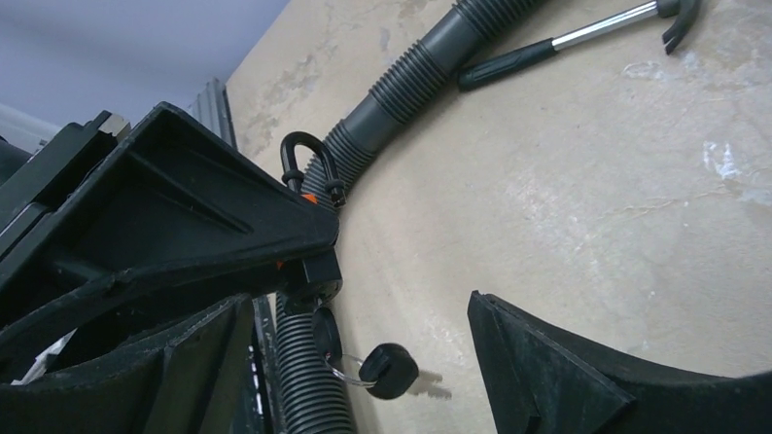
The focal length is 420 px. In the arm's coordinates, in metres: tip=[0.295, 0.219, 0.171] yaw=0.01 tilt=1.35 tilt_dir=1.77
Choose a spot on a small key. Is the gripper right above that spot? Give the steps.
Small key: pixel (389, 370)
Where the gripper would land: (534, 369)
Error right in the image ≈ -0.015 m
Error up in the image ≈ -0.014 m
Image right, in the arm's axes = (cos(yaw), sin(yaw)) = (cos(0.01), sin(0.01)) = (1.000, 0.010)
Image up, in the arm's axes = (-sin(yaw), cos(yaw)) = (-0.010, 1.000)
Move = error right × image right + error up × image up = -0.015 × (1.000, 0.010) + (-0.014) × (-0.010, 1.000) = (-0.015, -0.014) m
New position = tip + move = (0.295, 0.219) + (-0.015, -0.014) = (0.280, 0.205) m
Length of the move = √((-0.015)² + (-0.014)²) = 0.021 m
Lined up (within 0.02 m)? 0.021 ≥ 0.02, so no
